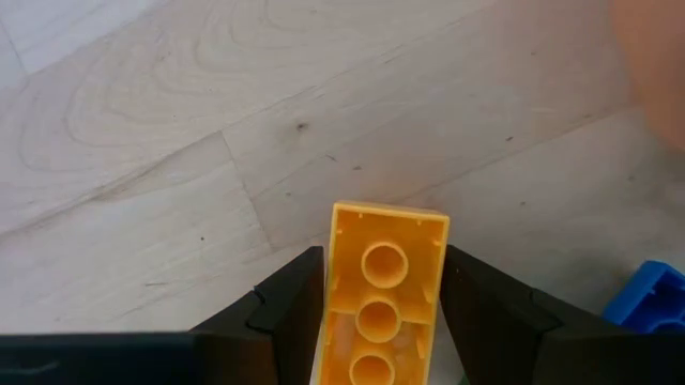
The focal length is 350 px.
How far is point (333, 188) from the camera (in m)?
0.115
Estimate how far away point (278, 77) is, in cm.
11.4
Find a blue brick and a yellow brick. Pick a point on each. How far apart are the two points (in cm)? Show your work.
Blue brick: at (653, 299), depth ≈ 9.1 cm
Yellow brick: at (380, 289), depth ≈ 9.3 cm
Difference in the image plane ≈ 7.3 cm
Depth difference = 9.3 - 9.1 = 0.2 cm
Straight-line distance = √(difference in the image plane² + depth difference²) = √(7.3² + 0.2²) = 7.3 cm
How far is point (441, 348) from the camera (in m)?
0.115
